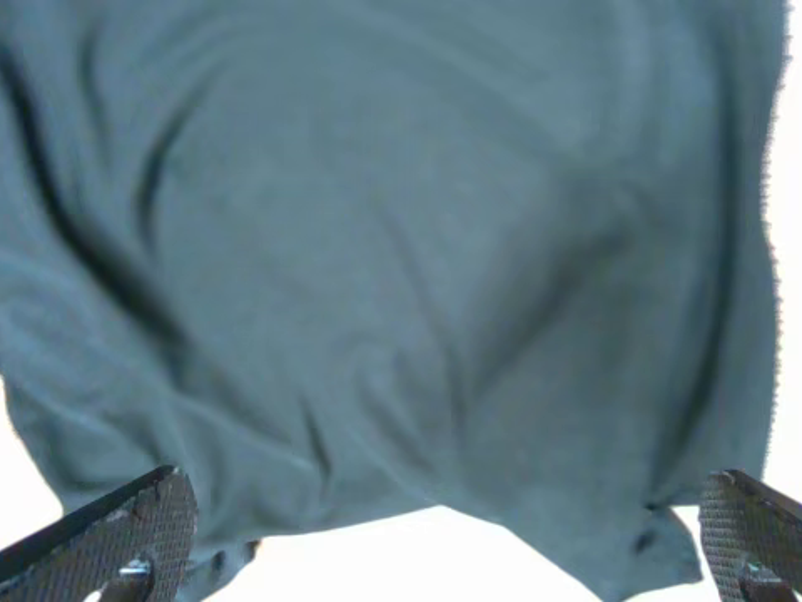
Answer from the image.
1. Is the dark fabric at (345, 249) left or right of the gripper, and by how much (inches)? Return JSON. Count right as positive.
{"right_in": -2.3}
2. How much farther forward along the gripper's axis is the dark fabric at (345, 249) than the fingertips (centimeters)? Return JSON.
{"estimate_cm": 21.2}
